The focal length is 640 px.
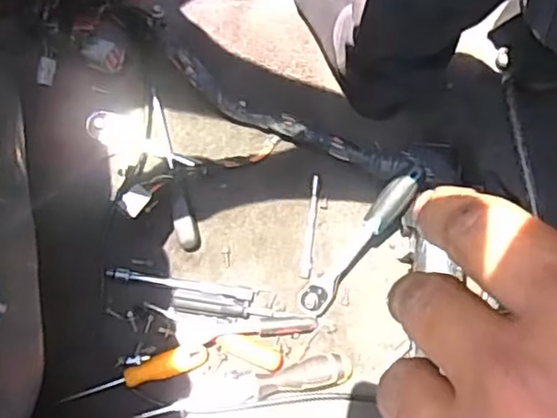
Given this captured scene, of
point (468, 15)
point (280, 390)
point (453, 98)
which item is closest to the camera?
point (468, 15)

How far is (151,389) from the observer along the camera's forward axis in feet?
2.37

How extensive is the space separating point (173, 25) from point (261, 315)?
366 millimetres

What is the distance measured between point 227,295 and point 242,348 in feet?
0.20

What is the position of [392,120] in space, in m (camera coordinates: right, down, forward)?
(0.136, -0.106, 0.770)

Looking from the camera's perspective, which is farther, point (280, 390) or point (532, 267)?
point (280, 390)

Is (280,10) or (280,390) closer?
(280,390)

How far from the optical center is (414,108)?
2.517 ft

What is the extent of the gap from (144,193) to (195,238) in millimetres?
104

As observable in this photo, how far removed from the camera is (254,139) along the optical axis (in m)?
0.76

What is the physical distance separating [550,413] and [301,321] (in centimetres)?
61.0

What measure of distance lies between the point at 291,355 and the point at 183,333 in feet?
0.41

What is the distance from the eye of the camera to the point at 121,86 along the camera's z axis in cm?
77.2

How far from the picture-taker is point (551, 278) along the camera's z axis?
0.14 meters

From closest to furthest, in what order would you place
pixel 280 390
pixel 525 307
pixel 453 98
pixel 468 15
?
pixel 525 307 < pixel 468 15 < pixel 280 390 < pixel 453 98

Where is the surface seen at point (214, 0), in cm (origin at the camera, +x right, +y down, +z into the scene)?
(-8.0, -26.1, 80.2)

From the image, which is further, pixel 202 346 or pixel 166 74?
pixel 166 74

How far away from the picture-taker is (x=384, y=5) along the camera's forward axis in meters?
0.56

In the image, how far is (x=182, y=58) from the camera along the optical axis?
727 mm

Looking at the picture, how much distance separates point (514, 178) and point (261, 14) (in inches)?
14.40

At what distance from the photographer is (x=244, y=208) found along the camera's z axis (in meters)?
0.75

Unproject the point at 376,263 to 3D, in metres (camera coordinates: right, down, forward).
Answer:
(0.115, 0.064, 0.758)

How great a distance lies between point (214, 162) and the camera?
29.13 inches
